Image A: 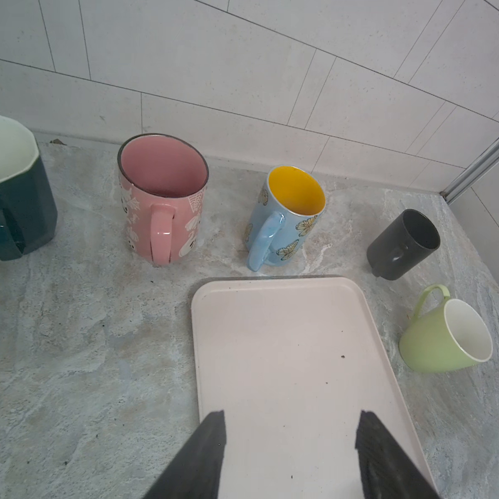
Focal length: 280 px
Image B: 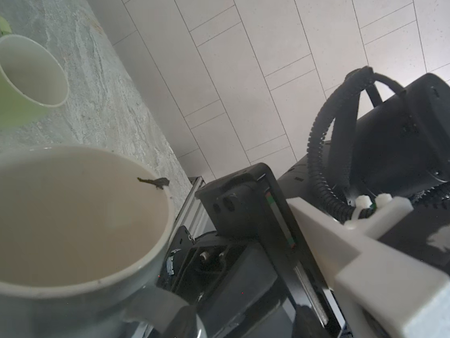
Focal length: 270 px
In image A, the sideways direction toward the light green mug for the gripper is right.
